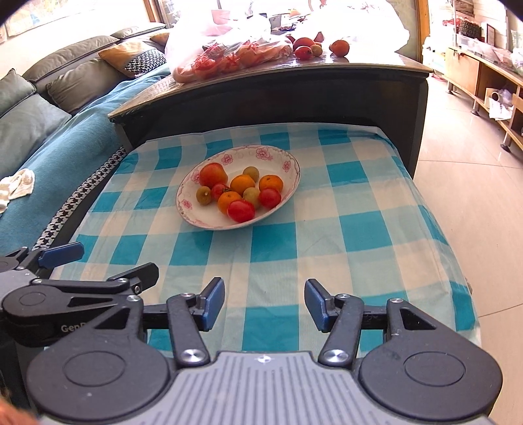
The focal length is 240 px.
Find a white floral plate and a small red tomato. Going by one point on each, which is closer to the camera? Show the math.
White floral plate: at (269, 160), depth ≈ 38.2 cm
Small red tomato: at (240, 210), depth ≈ 29.1 cm
Depths: 29.1 < 38.2
Closer to the camera: small red tomato
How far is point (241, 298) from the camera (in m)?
0.253
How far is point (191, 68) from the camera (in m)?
0.355
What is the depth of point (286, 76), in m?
0.345
